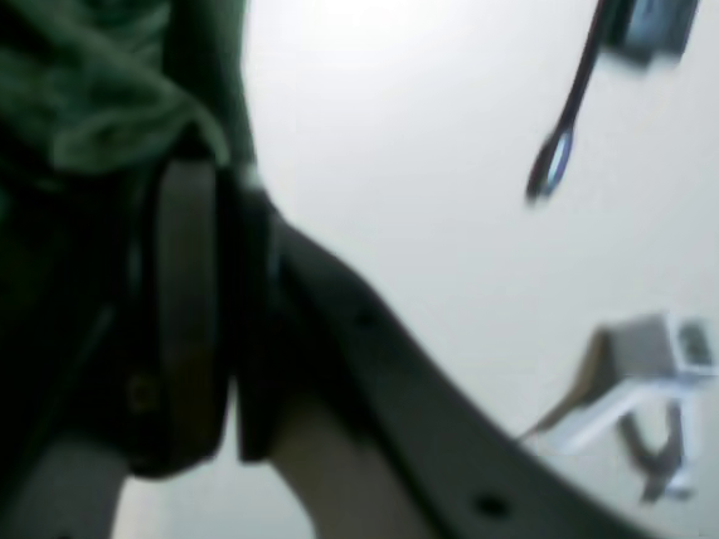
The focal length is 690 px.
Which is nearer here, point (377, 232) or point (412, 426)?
point (412, 426)

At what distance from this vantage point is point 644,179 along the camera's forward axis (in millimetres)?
360

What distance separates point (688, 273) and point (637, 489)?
118 millimetres

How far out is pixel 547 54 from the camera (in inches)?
12.16

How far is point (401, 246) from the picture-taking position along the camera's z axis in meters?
0.280

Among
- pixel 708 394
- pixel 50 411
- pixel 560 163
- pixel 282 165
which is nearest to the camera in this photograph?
pixel 50 411

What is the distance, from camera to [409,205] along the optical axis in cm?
27.9

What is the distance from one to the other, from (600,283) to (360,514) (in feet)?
1.002

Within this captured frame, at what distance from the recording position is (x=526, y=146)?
0.311 m

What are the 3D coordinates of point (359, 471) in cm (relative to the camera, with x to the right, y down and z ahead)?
(0.0, 2.0, 7.1)

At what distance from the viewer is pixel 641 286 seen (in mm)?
376

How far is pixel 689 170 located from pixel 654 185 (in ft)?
0.086

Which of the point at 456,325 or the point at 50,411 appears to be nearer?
the point at 50,411

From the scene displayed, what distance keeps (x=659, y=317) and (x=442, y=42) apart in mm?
168

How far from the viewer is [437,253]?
292mm

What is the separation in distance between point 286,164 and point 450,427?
7.20 inches

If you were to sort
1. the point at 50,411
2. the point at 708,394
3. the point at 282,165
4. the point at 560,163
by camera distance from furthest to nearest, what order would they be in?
1. the point at 708,394
2. the point at 560,163
3. the point at 282,165
4. the point at 50,411

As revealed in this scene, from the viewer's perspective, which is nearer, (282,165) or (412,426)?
(412,426)

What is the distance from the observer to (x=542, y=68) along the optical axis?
1.011ft

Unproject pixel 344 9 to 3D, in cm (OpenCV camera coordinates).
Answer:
(-0.6, -9.1, 24.5)

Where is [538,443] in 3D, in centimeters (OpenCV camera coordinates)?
(8.0, 8.1, 34.5)

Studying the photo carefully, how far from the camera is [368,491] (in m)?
0.070

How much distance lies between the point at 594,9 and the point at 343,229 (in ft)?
0.506
